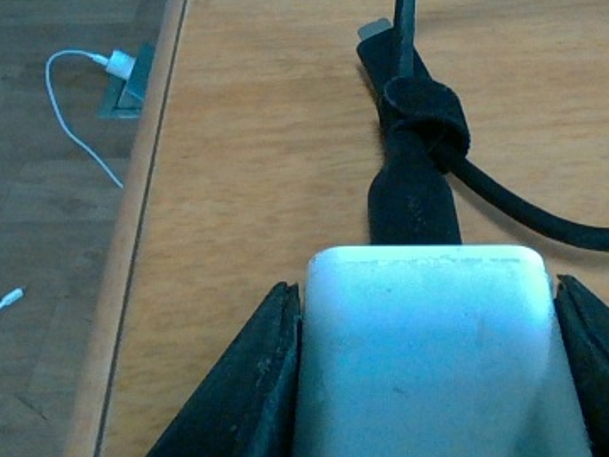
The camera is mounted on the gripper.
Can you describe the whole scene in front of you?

I'm looking down at a wooden surface with a light-coloured, rounded block-like object close to the camera and dark shapes on either side of it. Beyond it lies a black strap or cable bundle with a loop around it. To the left, past the edge of the wood, there is a grey-brown floor with a white plug and cable.

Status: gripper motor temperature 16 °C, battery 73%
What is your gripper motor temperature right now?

My gripper motor temperature is 16 °C.

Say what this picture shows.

It shows a pale, rounded block-like object close up over a wooden surface, with a black strap or cable bundle behind it and a white cable down on the floor to the left.

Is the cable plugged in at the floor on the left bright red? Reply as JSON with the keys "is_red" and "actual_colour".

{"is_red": false, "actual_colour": "white"}

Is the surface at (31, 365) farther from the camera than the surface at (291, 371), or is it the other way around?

When the surface at (31, 365) and the surface at (291, 371) are compared by camera distance, the farther is the surface at (31, 365).

